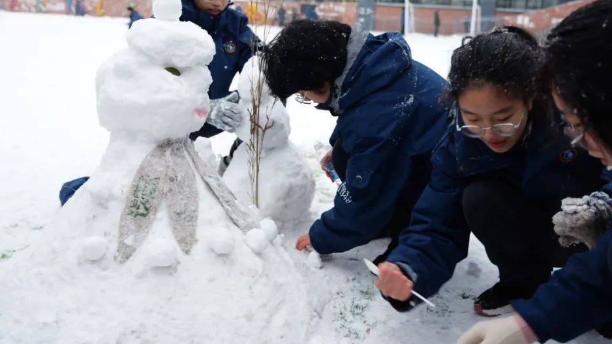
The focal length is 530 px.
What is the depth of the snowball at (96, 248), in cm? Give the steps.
Edges: (81, 248), (108, 248)
Physical size ≈ 8.0 cm
Size in pixels = 108 - 81 = 27 px
Distance from the camera = focal length · physical size / size in pixels = 530 · 8.0 / 27 = 157.0 cm
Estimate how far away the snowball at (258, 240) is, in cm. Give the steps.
Edges: (248, 231), (264, 250)
Physical size ≈ 8.4 cm
Size in pixels = √((264 - 248)² + (250 - 231)²) = 25 px
Distance from the camera = focal length · physical size / size in pixels = 530 · 8.4 / 25 = 178.1 cm
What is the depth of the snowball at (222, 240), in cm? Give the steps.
Edges: (221, 226), (221, 255)
Physical size ≈ 9.2 cm
Size in pixels = 255 - 226 = 29 px
Distance from the camera = focal length · physical size / size in pixels = 530 · 9.2 / 29 = 168.1 cm
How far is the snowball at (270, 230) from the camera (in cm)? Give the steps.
Edges: (263, 218), (275, 238)
Physical size ≈ 8.6 cm
Size in pixels = √((275 - 263)² + (238 - 218)²) = 23 px
Distance from the camera = focal length · physical size / size in pixels = 530 · 8.6 / 23 = 198.2 cm
